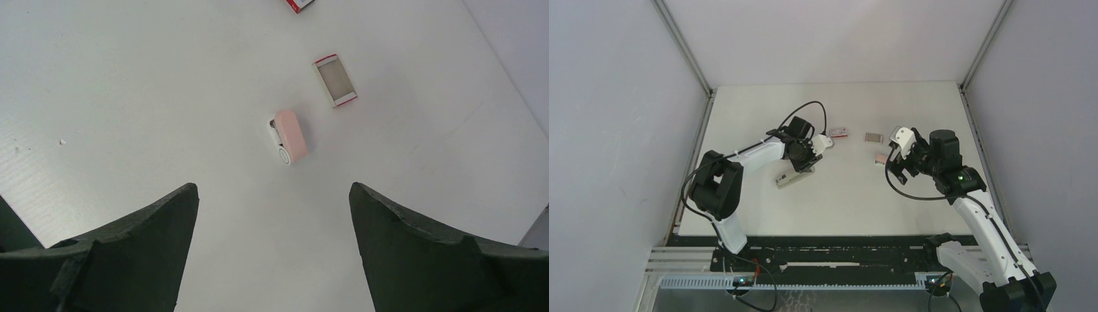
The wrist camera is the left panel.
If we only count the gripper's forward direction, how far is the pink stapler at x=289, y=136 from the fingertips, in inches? About 5.5 inches.
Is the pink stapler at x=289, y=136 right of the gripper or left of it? From what I can see, right.
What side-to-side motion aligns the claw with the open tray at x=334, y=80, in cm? Looks like 8.4 centimeters to the right.
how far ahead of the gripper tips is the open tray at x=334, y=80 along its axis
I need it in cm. Looks like 24.4 centimeters.
